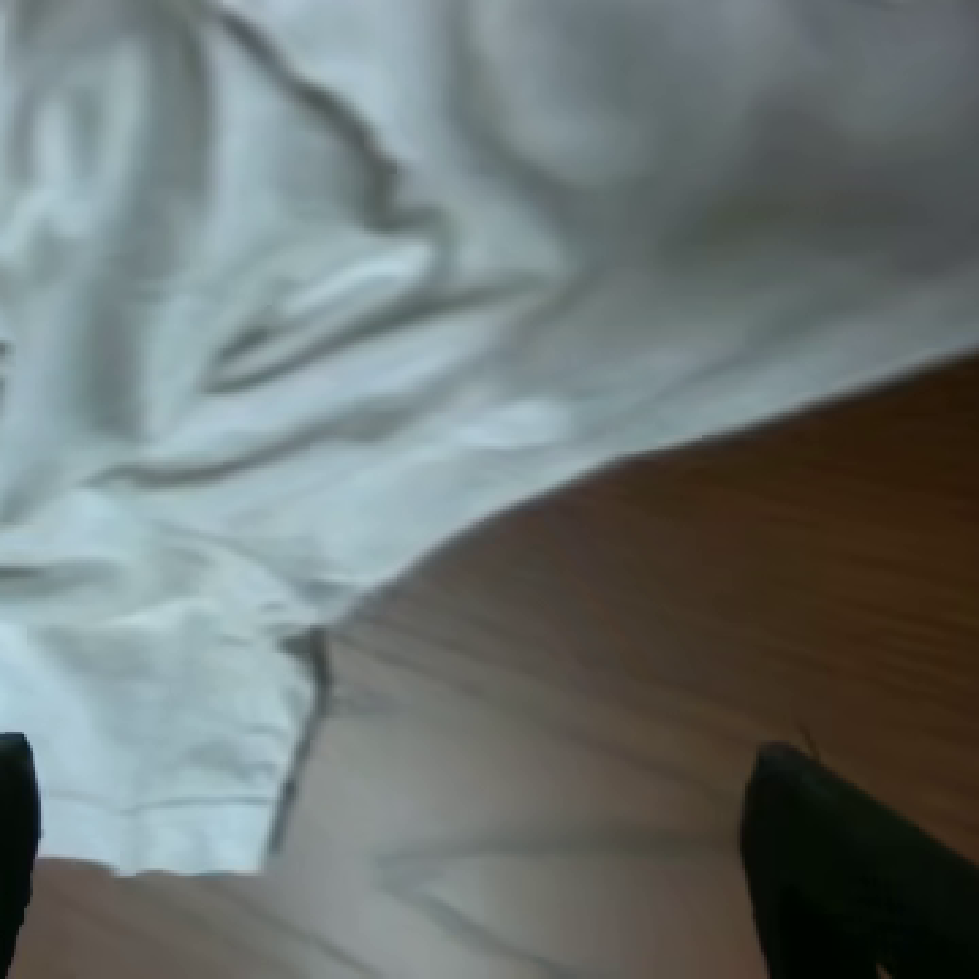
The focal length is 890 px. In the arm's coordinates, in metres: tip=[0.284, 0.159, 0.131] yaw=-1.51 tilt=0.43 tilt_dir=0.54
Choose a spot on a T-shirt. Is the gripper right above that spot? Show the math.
T-shirt: pixel (341, 300)
Where the gripper would land: (504, 593)
Error right in the picture ≈ -0.044 m
Error up in the picture ≈ 0.078 m
Picture right, in the arm's axes = (cos(yaw), sin(yaw)) = (cos(-1.51), sin(-1.51)) = (0.061, -0.998)
Picture up, in the arm's axes = (-sin(yaw), cos(yaw)) = (0.998, 0.061)
Move = error right · picture right + error up · picture up = -0.044 · (0.061, -0.998) + 0.078 · (0.998, 0.061) = (0.075, 0.049) m
Goal = tip + move = (0.284, 0.159) + (0.075, 0.049) = (0.359, 0.208) m
Length of the move = √(0.075² + 0.049²) = 0.090 m
Lined up (within 0.02 m)? 0.090 ≥ 0.02, so no
